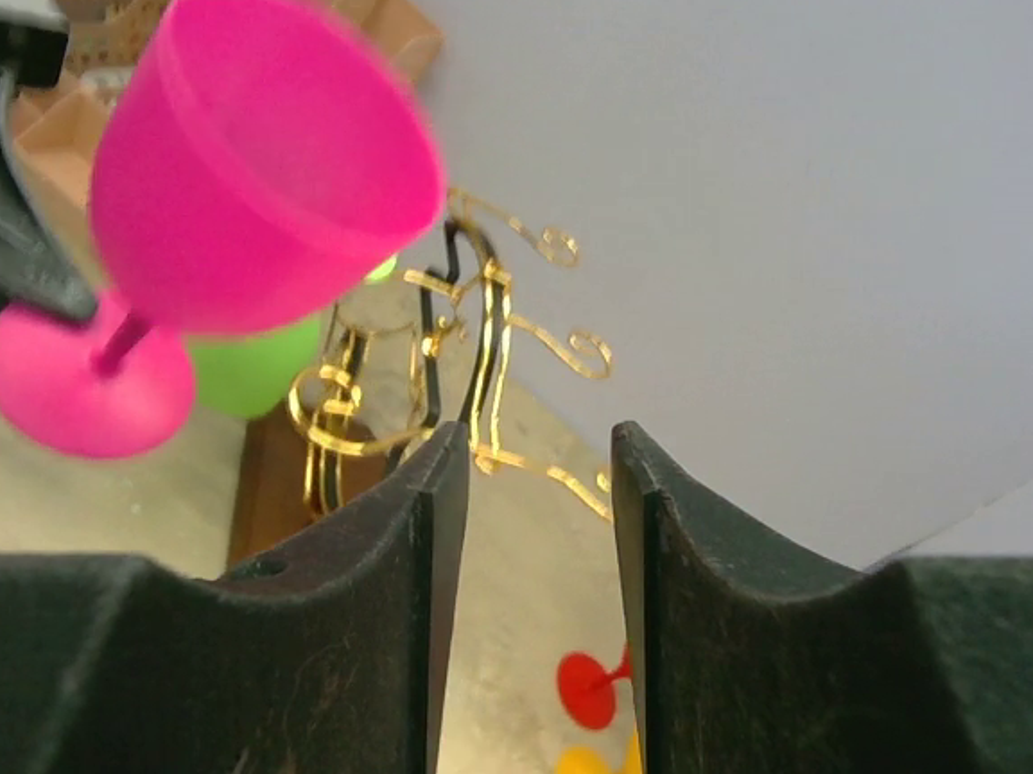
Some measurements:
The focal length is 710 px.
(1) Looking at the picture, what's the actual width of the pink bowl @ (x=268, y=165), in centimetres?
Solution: 10.0 cm
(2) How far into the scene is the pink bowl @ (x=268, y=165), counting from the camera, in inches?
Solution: 8.3 in
